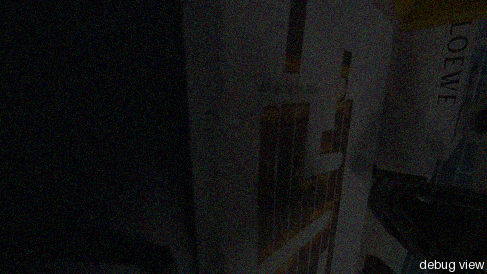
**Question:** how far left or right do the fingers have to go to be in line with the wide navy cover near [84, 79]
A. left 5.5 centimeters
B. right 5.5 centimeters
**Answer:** A

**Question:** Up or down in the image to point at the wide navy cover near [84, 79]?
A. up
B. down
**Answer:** A

